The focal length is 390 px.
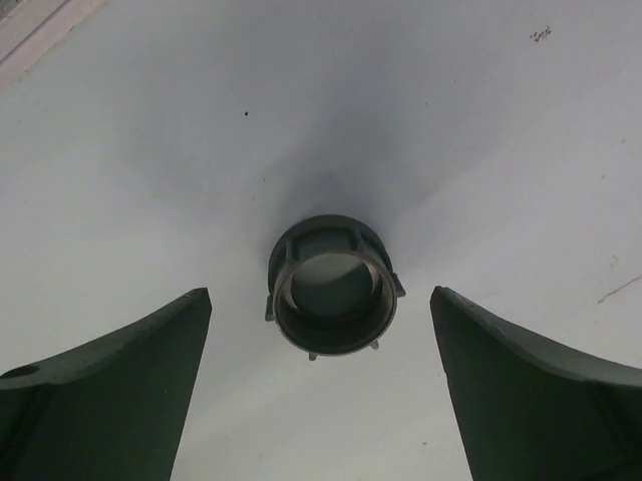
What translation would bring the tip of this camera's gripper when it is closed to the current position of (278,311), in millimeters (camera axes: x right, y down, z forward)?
(-17, 10, 11)

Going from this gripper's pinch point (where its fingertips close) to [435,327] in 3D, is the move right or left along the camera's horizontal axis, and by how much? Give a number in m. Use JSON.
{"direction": "right", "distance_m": 0.043}

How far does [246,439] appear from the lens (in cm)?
22.3

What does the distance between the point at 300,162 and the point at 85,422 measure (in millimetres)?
118

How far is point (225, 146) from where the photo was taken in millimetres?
158

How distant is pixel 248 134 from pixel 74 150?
6.9cm

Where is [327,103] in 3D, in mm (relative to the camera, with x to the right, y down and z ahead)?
(1, -55, 155)

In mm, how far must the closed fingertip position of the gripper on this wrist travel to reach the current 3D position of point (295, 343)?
30

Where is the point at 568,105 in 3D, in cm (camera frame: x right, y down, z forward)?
(10.2, -5.8, 16.3)

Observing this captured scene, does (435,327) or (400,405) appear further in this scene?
(400,405)

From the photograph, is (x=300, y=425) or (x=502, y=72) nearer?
(x=502, y=72)

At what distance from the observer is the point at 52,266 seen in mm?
172

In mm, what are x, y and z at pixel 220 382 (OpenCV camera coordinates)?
(-55, 73, 205)

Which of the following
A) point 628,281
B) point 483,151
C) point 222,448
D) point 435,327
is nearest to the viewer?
point 435,327

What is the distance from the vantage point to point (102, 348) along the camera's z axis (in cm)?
8.9

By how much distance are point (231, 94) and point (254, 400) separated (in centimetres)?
15.5

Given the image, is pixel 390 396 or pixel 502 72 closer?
pixel 502 72

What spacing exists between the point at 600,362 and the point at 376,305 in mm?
104

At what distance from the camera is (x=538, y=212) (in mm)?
182

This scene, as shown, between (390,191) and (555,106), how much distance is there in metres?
0.077

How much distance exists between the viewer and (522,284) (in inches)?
7.75

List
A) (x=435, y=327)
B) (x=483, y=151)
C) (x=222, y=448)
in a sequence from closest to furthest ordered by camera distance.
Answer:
(x=435, y=327) < (x=483, y=151) < (x=222, y=448)

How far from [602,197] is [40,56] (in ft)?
0.789

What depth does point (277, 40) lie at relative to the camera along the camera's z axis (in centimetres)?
14.4

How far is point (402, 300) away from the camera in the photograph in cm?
19.5

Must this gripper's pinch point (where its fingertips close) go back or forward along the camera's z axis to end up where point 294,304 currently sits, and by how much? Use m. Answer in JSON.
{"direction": "forward", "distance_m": 0.031}

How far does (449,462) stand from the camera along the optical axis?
9.63 inches
